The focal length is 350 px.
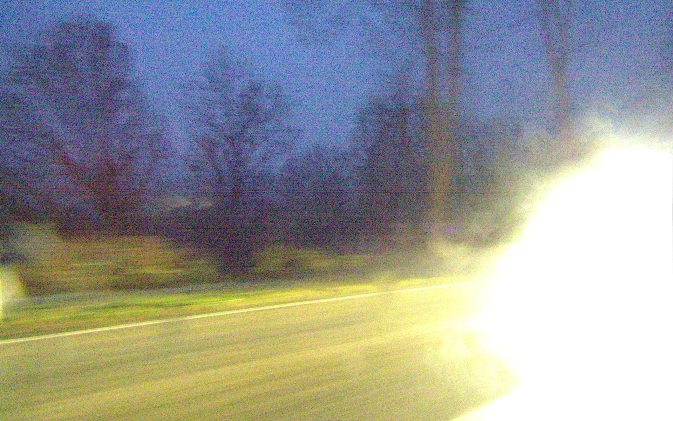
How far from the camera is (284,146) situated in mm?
36115

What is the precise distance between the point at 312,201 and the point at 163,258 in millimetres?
37265

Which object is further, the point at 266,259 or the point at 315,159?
the point at 315,159

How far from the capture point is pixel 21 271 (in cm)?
812

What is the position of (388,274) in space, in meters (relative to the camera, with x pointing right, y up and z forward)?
(1.27, -1.50, 8.79)

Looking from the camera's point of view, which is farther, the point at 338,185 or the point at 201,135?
the point at 338,185

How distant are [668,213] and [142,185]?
3392cm

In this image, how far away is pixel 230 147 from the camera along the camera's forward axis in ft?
127

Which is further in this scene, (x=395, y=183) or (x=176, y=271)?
(x=395, y=183)

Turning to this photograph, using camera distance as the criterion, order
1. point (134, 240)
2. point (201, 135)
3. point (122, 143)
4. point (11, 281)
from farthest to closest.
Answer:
point (201, 135), point (122, 143), point (134, 240), point (11, 281)

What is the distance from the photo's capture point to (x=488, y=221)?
169ft

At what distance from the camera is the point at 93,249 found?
8.81 m

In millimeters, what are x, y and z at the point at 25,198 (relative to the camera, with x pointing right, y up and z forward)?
(-26828, 1220, 29541)

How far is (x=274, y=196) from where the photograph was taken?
3664 cm

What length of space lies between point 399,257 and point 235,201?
27800 millimetres

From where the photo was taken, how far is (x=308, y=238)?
1210 cm

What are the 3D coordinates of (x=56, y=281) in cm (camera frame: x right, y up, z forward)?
(-668, -156, 818)

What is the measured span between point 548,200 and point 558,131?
344 cm

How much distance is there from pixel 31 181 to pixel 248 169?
20.6 meters

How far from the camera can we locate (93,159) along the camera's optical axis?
31406 mm

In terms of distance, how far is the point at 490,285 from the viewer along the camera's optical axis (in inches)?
281

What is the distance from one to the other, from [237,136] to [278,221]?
9546 mm

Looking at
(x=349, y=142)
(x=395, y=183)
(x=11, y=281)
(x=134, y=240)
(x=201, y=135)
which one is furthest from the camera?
(x=349, y=142)
